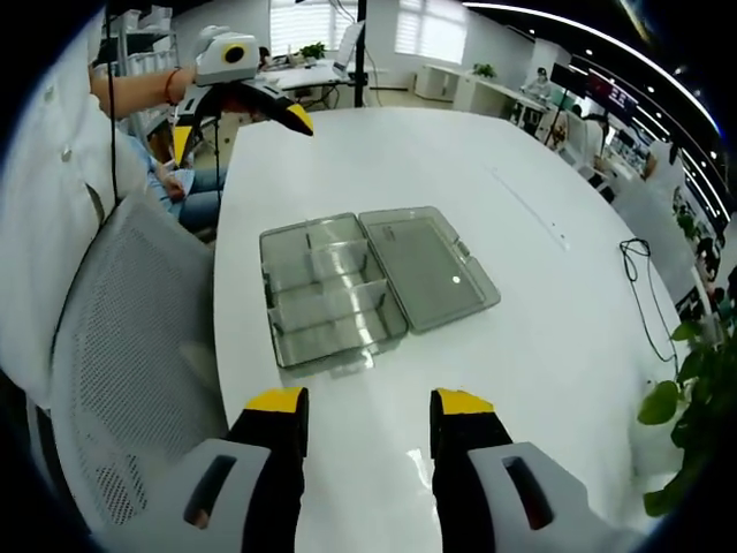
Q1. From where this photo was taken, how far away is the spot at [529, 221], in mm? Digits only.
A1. 379

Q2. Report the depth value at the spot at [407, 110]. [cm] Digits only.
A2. 70.9

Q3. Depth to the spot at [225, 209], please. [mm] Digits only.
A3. 350

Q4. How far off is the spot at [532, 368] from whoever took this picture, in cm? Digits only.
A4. 22.6

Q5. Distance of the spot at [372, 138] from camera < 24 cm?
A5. No

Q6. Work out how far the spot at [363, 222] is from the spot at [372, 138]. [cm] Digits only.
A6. 35.9

